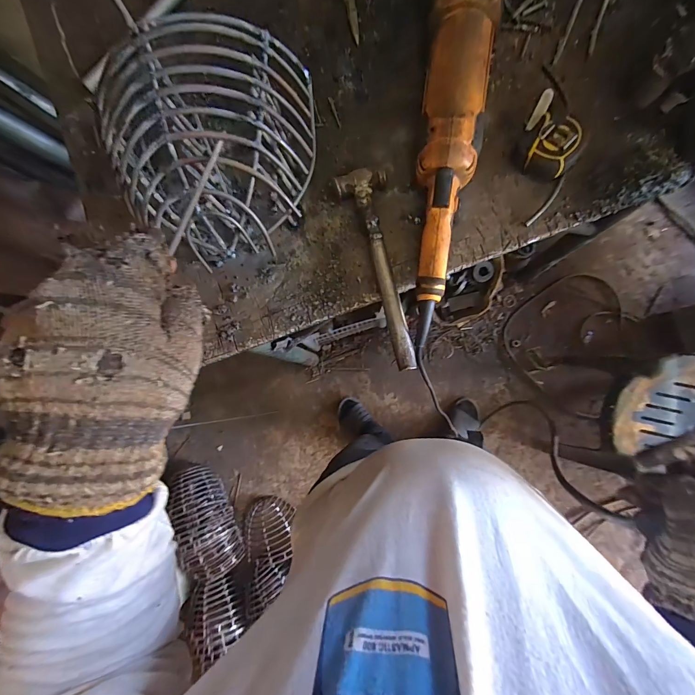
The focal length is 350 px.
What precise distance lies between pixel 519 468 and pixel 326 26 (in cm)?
128.5

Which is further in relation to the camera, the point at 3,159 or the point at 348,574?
the point at 3,159

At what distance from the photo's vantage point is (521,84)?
42.2 centimetres

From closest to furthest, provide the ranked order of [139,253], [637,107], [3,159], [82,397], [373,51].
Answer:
[82,397] < [139,253] < [637,107] < [373,51] < [3,159]

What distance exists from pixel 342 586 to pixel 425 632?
53mm

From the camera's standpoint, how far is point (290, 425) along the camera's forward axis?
1353 millimetres

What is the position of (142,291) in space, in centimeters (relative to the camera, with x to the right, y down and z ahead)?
(-11.6, -3.1, 19.4)

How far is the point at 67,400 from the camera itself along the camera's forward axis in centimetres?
16.4

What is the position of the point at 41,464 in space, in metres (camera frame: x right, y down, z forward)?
(-0.147, 0.056, 0.158)

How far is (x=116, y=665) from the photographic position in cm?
20.4

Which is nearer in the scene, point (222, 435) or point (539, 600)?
point (539, 600)

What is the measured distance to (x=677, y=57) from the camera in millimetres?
346

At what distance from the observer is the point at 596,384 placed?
1.175 meters

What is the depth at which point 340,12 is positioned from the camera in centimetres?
45.9

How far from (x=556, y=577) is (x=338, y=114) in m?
0.515

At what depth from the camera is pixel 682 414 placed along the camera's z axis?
0.784m

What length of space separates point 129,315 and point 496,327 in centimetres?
125.0

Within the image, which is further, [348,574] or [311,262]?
[311,262]

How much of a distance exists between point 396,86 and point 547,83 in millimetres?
168

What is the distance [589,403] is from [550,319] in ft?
1.022

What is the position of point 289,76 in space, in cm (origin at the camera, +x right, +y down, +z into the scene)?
(-6.1, -27.8, 37.3)

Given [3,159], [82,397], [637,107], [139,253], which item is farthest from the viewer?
[3,159]

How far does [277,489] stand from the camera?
1.305 meters
